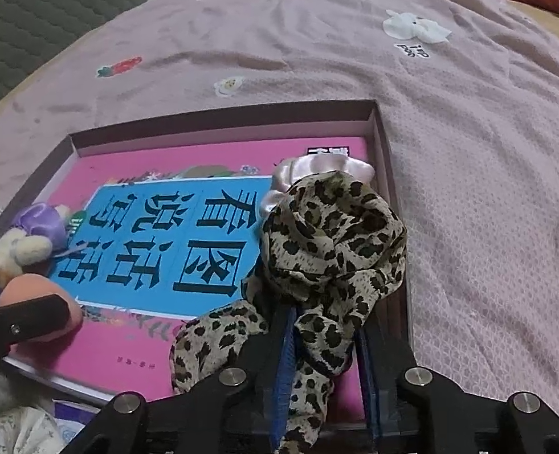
> Distance from camera to pixel (x=213, y=362): does it exceed 200 mm?
A) Yes B) No
B
> What's the camera's distance to pixel (x=266, y=28)?
A) 628 mm B) 445 mm
B
> Depth to pixel (x=209, y=218), please.
A) 330 mm B) 226 mm
B
> Calculate the distance from pixel (x=302, y=445) to pixel (x=95, y=74).
A) 555 mm B) 342 mm
A
> From the camera, how far is pixel (x=308, y=17)?
A) 454 mm B) 771 mm
A
